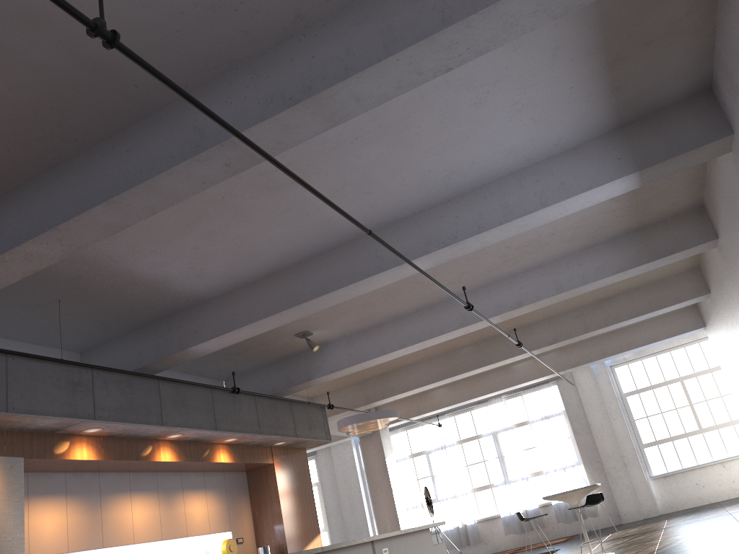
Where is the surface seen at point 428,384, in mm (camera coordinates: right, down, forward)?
(617, 1829, 12445)

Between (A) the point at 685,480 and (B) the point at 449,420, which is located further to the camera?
(B) the point at 449,420

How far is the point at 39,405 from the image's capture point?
626 centimetres

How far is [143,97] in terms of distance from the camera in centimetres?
435

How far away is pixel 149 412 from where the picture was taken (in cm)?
756

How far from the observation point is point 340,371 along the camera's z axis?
10.0 meters

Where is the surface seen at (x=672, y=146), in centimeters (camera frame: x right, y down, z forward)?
(255, -133, 589)

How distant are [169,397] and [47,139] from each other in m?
4.22

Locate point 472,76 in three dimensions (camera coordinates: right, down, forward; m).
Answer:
(0.58, -1.66, 4.93)

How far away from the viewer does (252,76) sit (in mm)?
4227

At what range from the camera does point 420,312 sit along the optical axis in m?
9.71

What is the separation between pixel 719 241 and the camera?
328 inches

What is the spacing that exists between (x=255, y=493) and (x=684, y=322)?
9.34 meters

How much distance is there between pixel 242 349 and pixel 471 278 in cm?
357

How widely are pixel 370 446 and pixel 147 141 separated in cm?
1216

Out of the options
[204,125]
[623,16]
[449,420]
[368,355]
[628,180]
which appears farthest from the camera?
[449,420]

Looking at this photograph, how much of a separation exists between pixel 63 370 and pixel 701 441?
47.0 feet

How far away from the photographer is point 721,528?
8.82m

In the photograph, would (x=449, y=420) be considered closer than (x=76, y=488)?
No

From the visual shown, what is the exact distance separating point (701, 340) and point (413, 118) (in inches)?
529

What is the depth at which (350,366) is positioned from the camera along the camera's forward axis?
9966 mm

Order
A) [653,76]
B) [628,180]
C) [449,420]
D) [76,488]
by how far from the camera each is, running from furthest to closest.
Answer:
1. [449,420]
2. [76,488]
3. [628,180]
4. [653,76]

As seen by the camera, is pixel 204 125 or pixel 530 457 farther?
pixel 530 457
